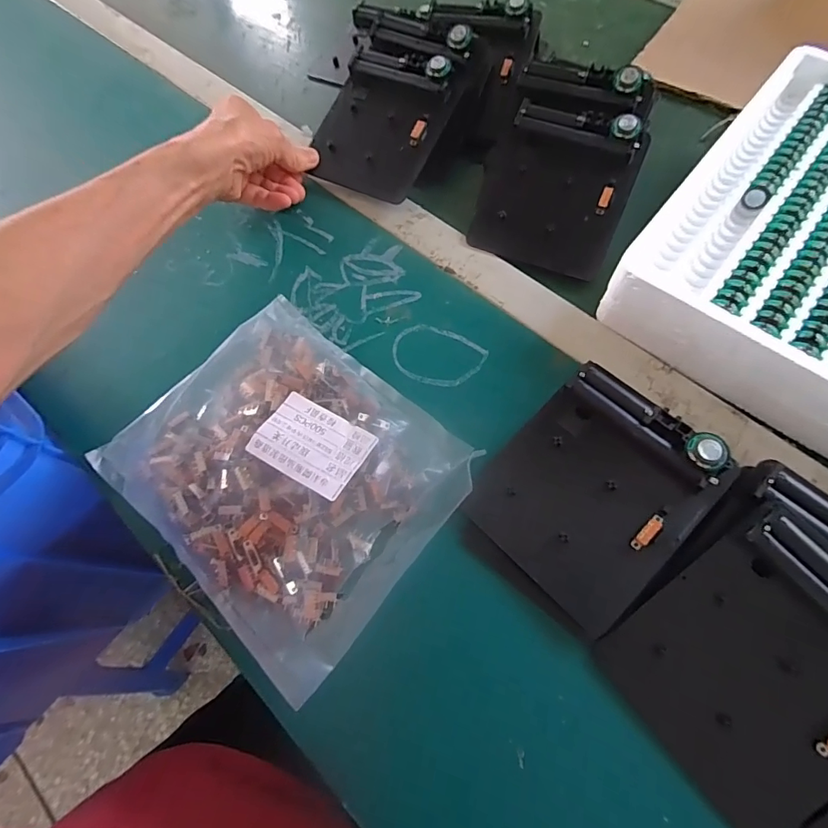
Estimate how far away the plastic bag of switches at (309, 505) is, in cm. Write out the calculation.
Edge pixels: (161, 396), (361, 633)
True size ≈ 20.0 cm
Size in the image = √((361 − 161)² + (633 − 396)²) = 310 px
Focal length ≈ 460 px
Distance = focal length × true size ÷ size in the image = 460 × 20.0 ÷ 310 = 29.7 cm
